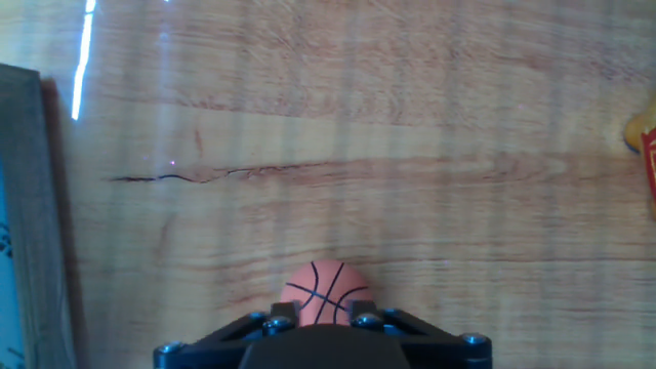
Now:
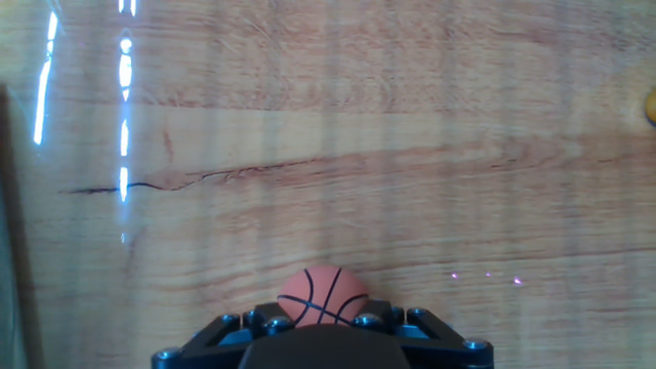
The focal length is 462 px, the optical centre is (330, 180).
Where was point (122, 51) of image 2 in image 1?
[160, 56]
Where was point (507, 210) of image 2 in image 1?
[494, 217]
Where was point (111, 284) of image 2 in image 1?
[145, 262]
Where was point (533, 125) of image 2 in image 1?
[523, 143]
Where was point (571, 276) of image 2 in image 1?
[546, 278]
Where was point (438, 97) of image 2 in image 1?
[440, 113]
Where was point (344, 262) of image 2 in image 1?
[349, 255]
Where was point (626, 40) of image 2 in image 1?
[613, 69]
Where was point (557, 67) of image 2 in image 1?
[549, 91]
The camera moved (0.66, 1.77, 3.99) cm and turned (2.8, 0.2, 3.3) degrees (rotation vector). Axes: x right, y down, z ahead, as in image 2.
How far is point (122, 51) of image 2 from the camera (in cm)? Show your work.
Match in image 1: (160, 56)
Lens distortion: small
With the camera's turn undone = (160, 56) rotated by (-2.8, -0.2, -3.3) degrees = (154, 90)
Shift in y = 90 - 51 = 39 px
Pixels from centre = 90 - 180 = -90 px
Depth = (focal length * move down - pixels from centre * move ahead) / shift = (462 * 1.77 - (-90) * 3.99) / 39 = (817.74 - (-359.1)) / 39 = 1176.84 / 39 = 30.2 cm
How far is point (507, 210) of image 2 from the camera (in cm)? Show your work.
Match in image 1: (494, 217)
Lens distortion: small
With the camera's turn undone = (494, 217) rotated by (-2.8, -0.2, -3.3) degrees = (495, 230)
Shift in y = 230 - 210 = 20 px
Pixels from centre = 230 - 180 = 50 px
Depth = (focal length * move down - pixels from centre * move ahead) / shift = (462 * 1.77 - 50 * 3.99) / 20 = (817.74 - 199.5) / 20 = 618.24 / 20 = 30.9 cm
